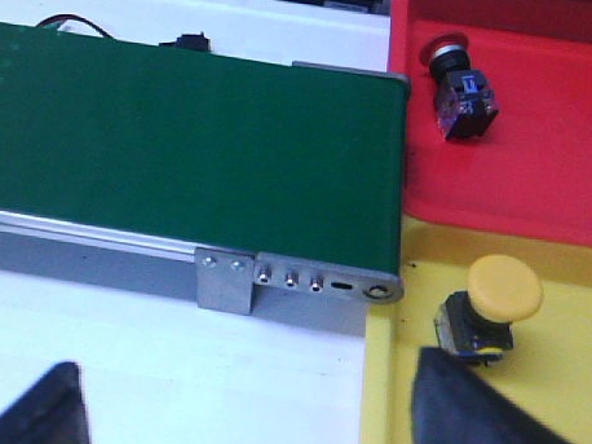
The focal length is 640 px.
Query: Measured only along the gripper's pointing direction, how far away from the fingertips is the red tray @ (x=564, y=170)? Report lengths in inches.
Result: The red tray @ (x=564, y=170) is 13.9 in ahead.
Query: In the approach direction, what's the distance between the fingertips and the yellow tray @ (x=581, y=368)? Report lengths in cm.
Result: 23.3 cm or so.
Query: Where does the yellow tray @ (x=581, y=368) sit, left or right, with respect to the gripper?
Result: It's right for the yellow tray @ (x=581, y=368).
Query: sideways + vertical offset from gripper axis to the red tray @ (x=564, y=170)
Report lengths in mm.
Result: In the end effector's frame, pointing the fingers straight at the red tray @ (x=564, y=170) calls for a shift of 227 mm to the right and 52 mm down.
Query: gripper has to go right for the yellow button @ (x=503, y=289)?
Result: yes
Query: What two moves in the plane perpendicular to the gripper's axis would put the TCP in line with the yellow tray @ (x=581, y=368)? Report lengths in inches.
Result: In the gripper frame, pointing the fingers straight at the yellow tray @ (x=581, y=368) calls for a shift of 7.7 in to the right and 5.5 in down.
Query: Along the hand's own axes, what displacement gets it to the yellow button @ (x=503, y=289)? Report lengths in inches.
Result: The gripper should go 5.0 in to the right, 2.8 in down and 7.7 in forward.
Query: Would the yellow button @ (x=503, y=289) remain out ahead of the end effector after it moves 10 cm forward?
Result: yes
